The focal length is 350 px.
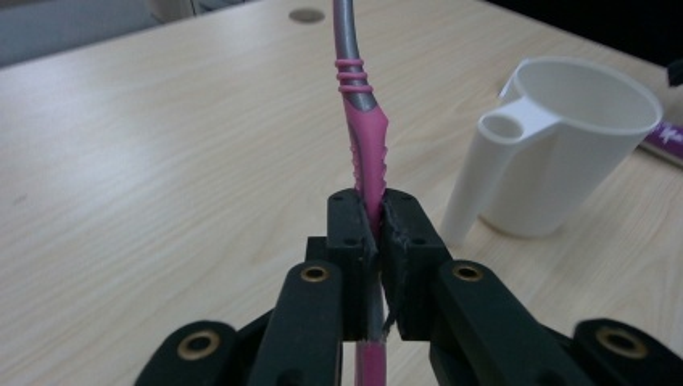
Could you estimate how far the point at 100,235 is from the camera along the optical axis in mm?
223

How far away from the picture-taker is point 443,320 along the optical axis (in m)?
0.072

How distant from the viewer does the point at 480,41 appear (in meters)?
0.449

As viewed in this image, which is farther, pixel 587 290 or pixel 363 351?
pixel 587 290

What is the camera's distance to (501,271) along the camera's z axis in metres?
0.225

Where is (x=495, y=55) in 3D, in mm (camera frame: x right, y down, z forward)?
(191, -168, 426)

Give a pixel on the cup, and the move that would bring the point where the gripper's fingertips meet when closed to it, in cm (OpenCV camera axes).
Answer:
(564,151), offset (10.6, -2.8, 6.8)

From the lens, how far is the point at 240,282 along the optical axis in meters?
0.209

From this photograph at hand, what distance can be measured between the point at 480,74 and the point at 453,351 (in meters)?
0.386

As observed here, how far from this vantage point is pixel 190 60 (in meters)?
0.377

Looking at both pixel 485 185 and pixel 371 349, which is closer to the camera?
pixel 371 349

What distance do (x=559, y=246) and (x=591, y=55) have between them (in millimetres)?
336

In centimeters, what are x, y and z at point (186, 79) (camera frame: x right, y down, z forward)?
(-15.5, -11.4, 35.0)

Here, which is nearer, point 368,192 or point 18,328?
point 368,192

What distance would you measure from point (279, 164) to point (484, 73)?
0.267m

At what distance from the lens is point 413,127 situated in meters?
0.319

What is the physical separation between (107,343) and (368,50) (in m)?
0.374

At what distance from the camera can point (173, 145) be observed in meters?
0.284
